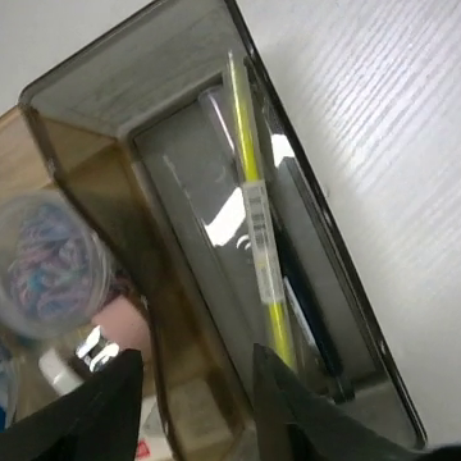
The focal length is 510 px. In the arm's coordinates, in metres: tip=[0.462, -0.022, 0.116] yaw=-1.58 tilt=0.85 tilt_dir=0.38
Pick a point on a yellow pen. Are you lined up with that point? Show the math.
Yellow pen: pixel (254, 187)
Going straight down, the gripper lands at: (271, 320)
Offset right in the image ≈ -0.006 m
Offset up in the image ≈ 0.056 m
Image right, in the arm's axes = (cos(yaw), sin(yaw)) = (cos(-1.58), sin(-1.58)) = (-0.009, -1.000)
Image up, in the arm's axes = (-sin(yaw), cos(yaw)) = (1.000, -0.009)
Move = offset right * image right + offset up * image up = -0.006 * (-0.009, -1.000) + 0.056 * (1.000, -0.009) = (0.056, 0.005) m
Target = tip + move = (0.462, -0.022) + (0.056, 0.005) = (0.518, -0.017) m
Distance to move = sqrt(0.056^2 + 0.005^2) = 0.056 m
Lined up (within 0.02 m)? 0.056 >= 0.02, so no
